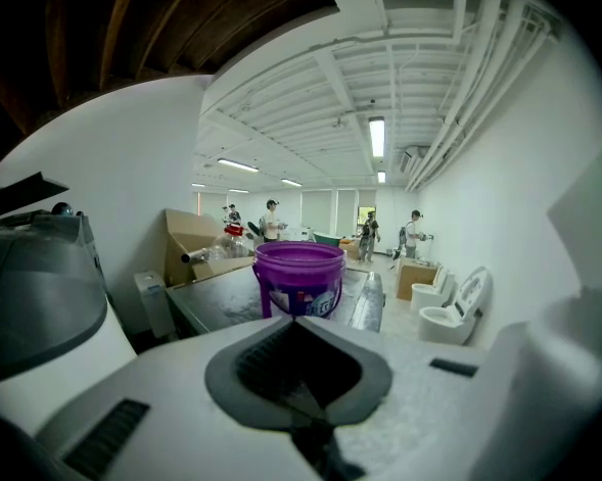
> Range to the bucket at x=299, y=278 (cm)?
Around 20.5 centimeters
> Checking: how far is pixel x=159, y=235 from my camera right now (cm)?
Around 95.9 centimeters
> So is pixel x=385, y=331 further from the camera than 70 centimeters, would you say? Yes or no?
Yes
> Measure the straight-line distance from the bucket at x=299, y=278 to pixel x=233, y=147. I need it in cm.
Around 346.7 centimeters
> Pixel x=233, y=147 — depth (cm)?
Around 271.0 centimeters
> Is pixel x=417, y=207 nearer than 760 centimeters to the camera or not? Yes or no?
Yes
